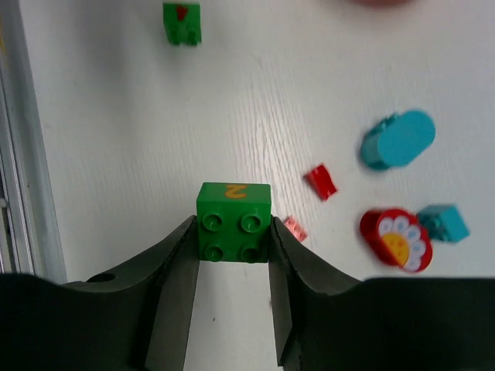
- longest extent of the rounded teal lego at <403, 135> (centimeters): 6.8
- gripper opening for the rounded teal lego at <403, 135> (centimeters): 4.5
